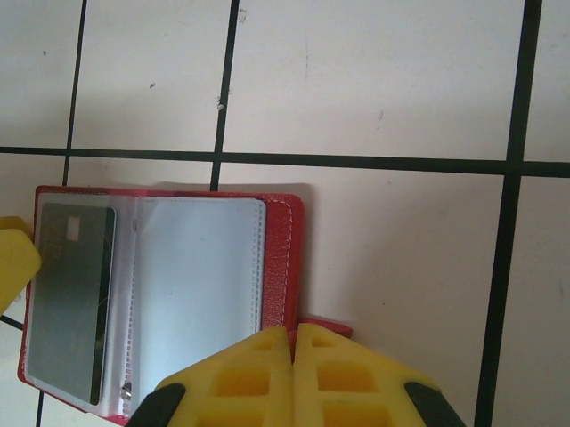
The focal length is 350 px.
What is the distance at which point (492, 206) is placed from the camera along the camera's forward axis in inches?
3.76

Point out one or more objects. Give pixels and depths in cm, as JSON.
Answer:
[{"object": "sleeve", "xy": [200, 285], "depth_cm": 12.9}]

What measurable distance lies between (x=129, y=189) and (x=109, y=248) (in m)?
0.026

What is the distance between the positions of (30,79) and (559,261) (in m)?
0.264

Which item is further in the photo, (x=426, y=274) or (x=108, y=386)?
(x=108, y=386)

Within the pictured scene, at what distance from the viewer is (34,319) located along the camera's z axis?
0.171m

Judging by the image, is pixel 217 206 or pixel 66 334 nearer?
pixel 217 206

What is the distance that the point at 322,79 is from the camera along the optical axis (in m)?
0.120

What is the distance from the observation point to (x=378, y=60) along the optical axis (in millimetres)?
111

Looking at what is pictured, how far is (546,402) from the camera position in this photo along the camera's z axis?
88 mm

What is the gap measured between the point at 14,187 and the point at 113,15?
11.7 centimetres

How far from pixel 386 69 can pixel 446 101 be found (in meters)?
0.022

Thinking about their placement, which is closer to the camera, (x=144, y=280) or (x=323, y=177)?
(x=323, y=177)

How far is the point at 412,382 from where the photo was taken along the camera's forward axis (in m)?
0.062

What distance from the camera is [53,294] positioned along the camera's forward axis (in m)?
0.164

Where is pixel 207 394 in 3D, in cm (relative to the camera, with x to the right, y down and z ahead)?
(-1.3, 3.1, 6.1)

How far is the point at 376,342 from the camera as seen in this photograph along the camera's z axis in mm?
108

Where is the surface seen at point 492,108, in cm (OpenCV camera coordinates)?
(5.8, -3.0, 9.6)
